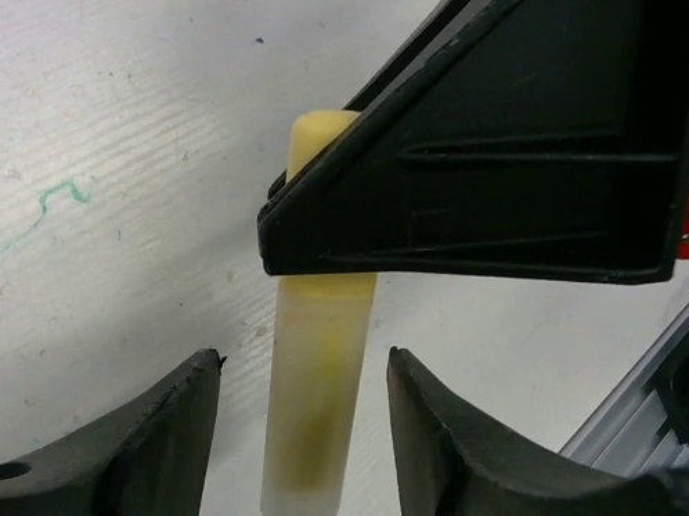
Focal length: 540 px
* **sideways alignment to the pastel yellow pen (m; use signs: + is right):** +0.004
